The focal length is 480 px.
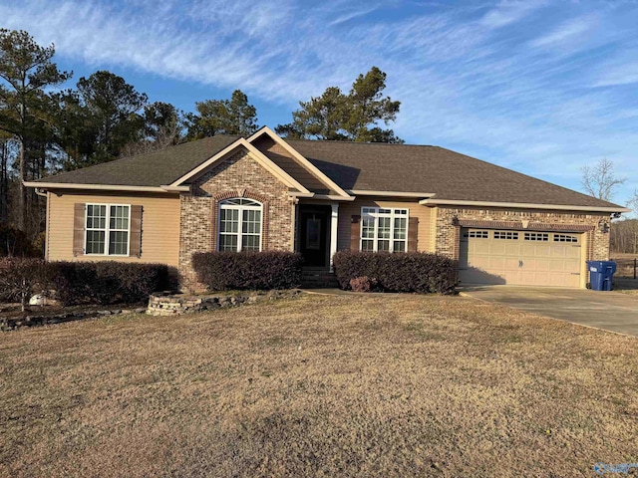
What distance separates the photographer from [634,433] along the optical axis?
433 cm

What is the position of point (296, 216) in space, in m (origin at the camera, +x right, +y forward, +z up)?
(-0.73, 15.56, 0.73)

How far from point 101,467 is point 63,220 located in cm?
1363

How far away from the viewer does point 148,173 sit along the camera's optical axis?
1608 centimetres

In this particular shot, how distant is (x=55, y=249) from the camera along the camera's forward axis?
15352 millimetres

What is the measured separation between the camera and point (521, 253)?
16.8 meters

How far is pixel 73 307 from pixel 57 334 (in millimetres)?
4405

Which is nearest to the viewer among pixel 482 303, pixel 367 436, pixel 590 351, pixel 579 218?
pixel 367 436

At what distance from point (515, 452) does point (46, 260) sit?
47.5ft

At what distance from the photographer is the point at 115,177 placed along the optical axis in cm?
1559

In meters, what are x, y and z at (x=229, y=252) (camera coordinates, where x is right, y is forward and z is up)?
(-2.61, 13.99, -0.39)

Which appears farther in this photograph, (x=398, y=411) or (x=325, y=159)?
(x=325, y=159)

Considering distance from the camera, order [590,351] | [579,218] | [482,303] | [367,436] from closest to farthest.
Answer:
1. [367,436]
2. [590,351]
3. [482,303]
4. [579,218]

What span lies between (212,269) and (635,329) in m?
10.2

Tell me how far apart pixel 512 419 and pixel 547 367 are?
2020 millimetres

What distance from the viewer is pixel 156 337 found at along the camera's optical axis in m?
8.77

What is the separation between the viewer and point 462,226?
16406mm

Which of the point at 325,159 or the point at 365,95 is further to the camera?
the point at 365,95

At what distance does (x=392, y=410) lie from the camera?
4.86 metres

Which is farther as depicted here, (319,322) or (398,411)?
(319,322)

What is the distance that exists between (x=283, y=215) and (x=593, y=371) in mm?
10307

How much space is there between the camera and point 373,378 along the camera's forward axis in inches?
231

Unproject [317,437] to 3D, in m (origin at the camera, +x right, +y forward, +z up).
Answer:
(-0.01, 4.29, -1.78)
